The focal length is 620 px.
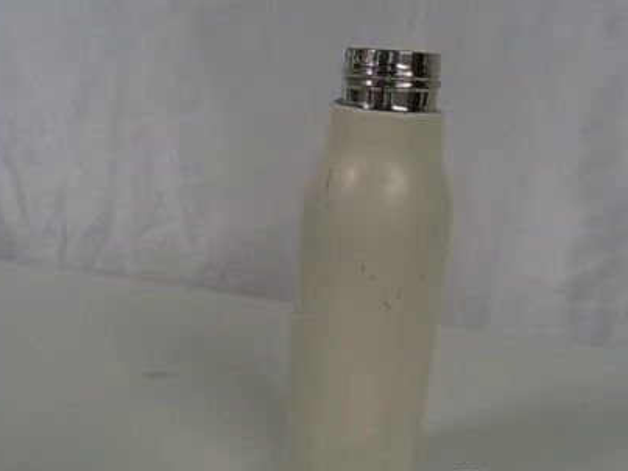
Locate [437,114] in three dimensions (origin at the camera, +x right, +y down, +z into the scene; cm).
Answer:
(4.8, -4.7, 24.8)

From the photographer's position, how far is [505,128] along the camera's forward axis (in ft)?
1.813

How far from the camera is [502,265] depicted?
1.918ft

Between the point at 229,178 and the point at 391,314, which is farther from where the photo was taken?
the point at 229,178

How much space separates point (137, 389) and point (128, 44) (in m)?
0.348

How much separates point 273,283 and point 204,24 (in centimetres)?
25.5

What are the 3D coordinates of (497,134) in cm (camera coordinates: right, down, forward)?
(16.2, -8.8, 55.5)

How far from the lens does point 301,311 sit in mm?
274

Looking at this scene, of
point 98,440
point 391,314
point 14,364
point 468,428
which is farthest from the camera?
point 14,364

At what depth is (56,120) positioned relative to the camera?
639 mm

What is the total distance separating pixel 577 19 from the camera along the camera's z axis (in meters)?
0.521

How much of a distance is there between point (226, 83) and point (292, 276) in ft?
0.646

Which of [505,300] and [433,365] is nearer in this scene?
[433,365]

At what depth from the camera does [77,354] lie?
45.6cm

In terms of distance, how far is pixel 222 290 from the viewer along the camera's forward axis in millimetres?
648

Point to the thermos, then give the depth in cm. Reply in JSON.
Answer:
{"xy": [368, 301], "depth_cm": 24.8}

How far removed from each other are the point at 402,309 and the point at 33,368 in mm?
307

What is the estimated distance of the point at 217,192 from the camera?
62.2cm
